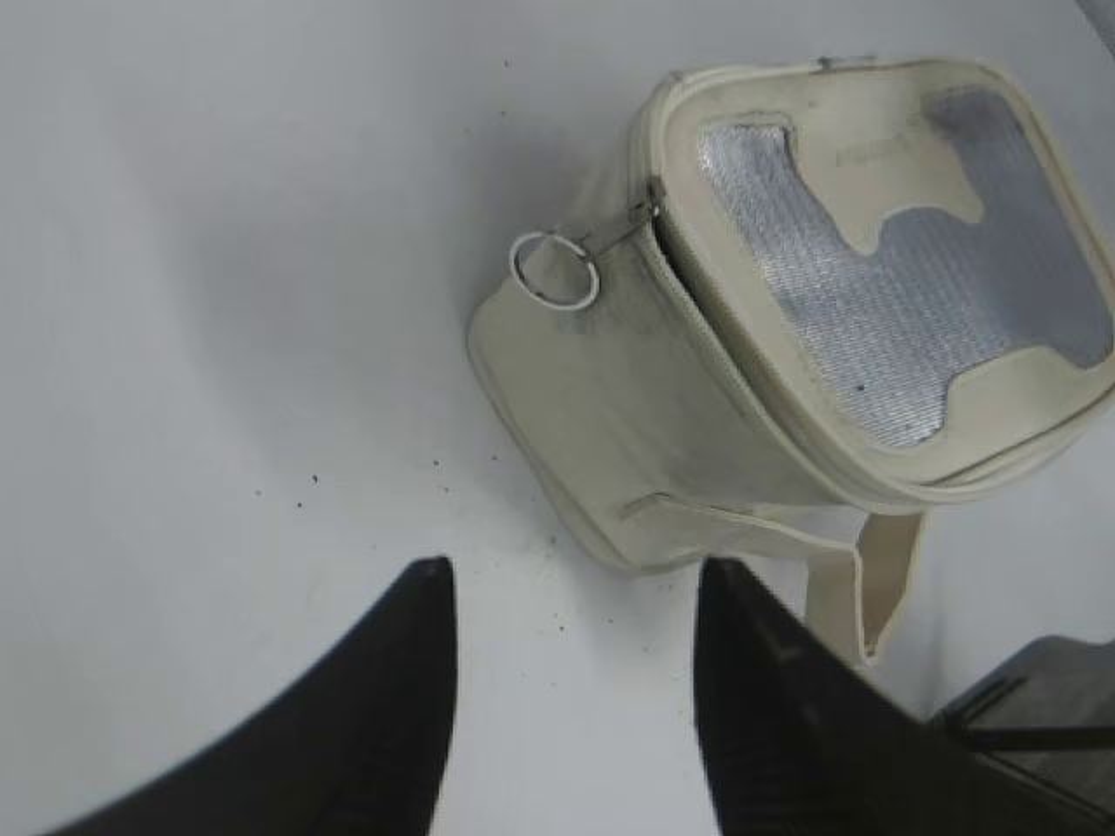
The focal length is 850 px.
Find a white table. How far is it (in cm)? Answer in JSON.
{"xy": [225, 262], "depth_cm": 32.2}
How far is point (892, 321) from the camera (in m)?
0.260
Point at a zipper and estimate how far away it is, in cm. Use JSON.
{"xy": [655, 208], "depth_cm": 23.3}
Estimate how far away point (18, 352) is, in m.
0.280
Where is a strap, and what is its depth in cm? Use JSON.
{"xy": [880, 584], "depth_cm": 31.3}
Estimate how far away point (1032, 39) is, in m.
0.664
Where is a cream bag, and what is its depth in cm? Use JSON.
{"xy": [732, 399], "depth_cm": 23.1}
